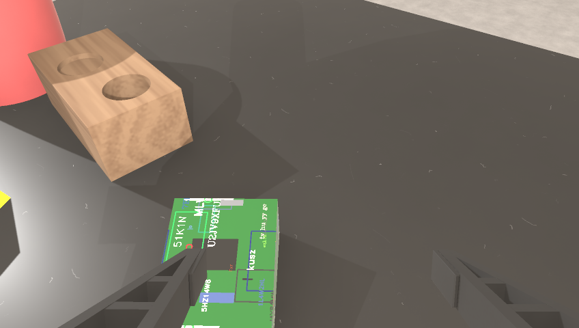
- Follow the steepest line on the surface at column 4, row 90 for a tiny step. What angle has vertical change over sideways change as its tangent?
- ~83°.
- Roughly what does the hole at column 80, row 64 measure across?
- ~3.0 cm.
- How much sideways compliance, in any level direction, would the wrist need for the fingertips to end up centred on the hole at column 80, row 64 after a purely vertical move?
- ~23.0 cm.
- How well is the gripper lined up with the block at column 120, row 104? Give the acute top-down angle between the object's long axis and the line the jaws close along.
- ~49°.
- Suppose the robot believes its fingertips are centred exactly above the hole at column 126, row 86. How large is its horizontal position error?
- ~18.3 cm.
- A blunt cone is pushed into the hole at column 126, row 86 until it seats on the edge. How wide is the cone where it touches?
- ~3.0 cm.
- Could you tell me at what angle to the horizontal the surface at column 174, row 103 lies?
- ~90°.
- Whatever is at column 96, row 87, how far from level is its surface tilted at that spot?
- ~0°.
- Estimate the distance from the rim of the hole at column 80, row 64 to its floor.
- ~0.4 cm.
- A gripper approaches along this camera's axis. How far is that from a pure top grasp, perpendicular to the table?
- ~46°.
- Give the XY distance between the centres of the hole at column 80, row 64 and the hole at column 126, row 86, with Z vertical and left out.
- ~4.9 cm.
